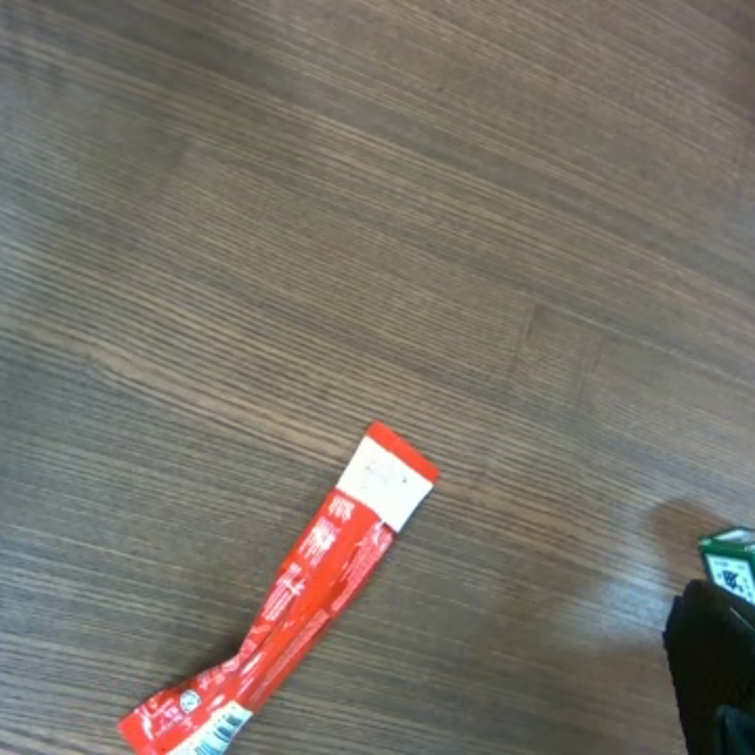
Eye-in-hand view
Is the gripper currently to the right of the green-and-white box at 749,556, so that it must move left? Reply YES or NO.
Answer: NO.
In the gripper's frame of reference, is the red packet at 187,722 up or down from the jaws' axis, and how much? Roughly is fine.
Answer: The up/down move of the end effector in its own frame that lines it up with the red packet at 187,722 is 14 centimetres down.
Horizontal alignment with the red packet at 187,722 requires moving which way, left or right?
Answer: From what I can see, left.
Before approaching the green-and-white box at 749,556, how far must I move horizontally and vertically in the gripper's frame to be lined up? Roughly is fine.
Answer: Shift 18 centimetres to the right and 12 centimetres down.
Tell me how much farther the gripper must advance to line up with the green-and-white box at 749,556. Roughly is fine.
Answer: 16 centimetres or so.
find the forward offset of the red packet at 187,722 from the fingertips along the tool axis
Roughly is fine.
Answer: 9 centimetres ahead.
